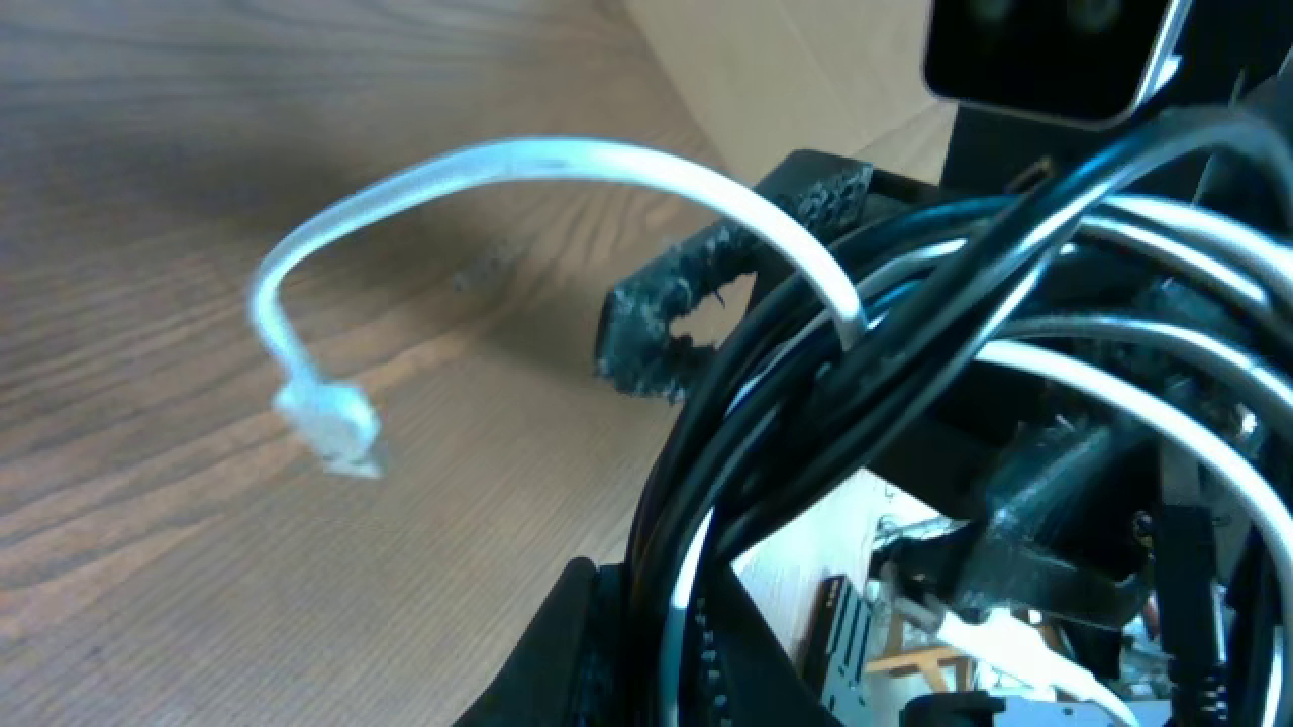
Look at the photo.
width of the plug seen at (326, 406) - 3.9 cm.
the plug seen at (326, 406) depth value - 33.3 cm.
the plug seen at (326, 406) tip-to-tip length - 6.4 cm.
